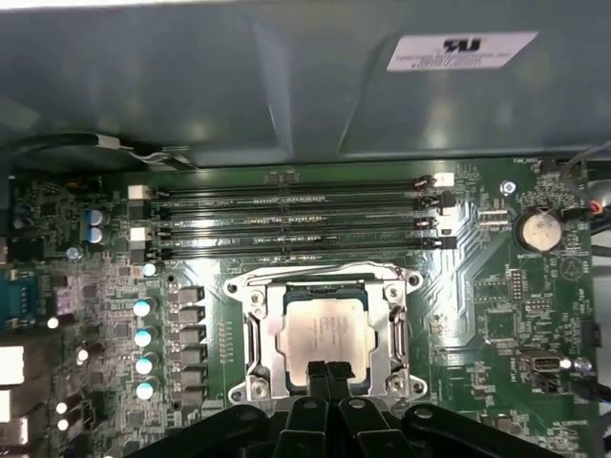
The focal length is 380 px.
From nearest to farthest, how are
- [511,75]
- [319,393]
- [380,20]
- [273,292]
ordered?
[380,20] → [511,75] → [319,393] → [273,292]

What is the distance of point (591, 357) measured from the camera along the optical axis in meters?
0.197

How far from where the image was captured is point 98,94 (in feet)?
0.370

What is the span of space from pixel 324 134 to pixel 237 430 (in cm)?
11.0

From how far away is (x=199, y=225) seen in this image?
195 mm

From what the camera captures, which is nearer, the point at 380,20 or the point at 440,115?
the point at 380,20

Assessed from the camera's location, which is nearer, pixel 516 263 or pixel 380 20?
pixel 380 20

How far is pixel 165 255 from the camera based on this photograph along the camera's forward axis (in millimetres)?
192

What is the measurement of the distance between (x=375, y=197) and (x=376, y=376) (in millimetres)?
91

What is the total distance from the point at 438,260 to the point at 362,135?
83mm

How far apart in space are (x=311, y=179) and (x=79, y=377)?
15.9 cm

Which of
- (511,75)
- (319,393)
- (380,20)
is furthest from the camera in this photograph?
(319,393)

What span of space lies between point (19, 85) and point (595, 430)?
28.9cm

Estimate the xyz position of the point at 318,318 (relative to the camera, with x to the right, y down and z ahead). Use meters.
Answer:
(0.008, 0.042, 0.189)

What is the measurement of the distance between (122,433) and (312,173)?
168 mm

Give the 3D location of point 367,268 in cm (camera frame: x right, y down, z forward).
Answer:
(3.3, 1.8, 19.4)

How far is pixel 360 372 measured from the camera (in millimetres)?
189

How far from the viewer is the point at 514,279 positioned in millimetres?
198

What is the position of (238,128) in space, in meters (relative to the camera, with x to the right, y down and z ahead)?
(-0.026, -0.042, 0.150)

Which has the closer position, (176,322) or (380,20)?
(380,20)

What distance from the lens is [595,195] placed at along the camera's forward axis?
0.703ft

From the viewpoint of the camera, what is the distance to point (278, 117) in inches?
5.31

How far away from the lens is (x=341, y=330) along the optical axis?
0.189 m
